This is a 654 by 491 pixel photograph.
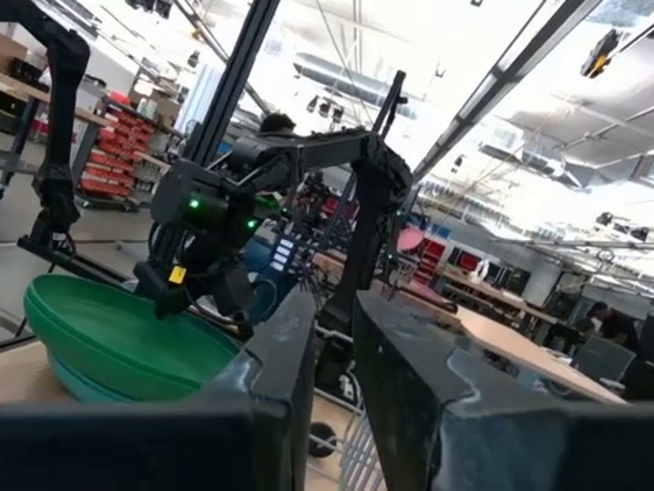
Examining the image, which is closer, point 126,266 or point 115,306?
point 115,306

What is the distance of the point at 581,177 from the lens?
5118 mm

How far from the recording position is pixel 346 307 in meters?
0.75

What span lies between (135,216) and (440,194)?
11.969 feet

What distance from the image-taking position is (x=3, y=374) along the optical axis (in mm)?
428

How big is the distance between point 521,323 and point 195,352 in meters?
4.56

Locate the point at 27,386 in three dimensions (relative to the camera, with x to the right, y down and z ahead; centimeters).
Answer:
(-30.7, 14.5, 42.8)

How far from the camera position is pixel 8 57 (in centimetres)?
261.7

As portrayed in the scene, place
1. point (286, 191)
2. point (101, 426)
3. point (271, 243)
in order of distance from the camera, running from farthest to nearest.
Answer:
point (271, 243) > point (286, 191) > point (101, 426)

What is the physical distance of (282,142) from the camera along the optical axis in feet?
1.75

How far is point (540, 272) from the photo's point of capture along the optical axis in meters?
5.49

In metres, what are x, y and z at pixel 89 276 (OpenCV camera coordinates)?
(-0.457, 0.059, 0.813)

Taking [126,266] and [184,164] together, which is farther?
[126,266]

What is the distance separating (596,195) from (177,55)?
4970 millimetres

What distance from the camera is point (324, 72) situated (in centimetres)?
509.5

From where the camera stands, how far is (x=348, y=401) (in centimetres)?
75.7

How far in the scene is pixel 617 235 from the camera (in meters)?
5.20

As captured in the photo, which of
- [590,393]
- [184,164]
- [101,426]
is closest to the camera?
[101,426]

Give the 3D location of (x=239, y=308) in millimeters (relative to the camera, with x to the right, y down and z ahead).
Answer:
(-109, 78, 542)

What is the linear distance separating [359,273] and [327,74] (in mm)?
4802

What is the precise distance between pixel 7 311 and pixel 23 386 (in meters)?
2.17

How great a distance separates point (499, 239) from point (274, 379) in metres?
5.75

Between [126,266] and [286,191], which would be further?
[126,266]
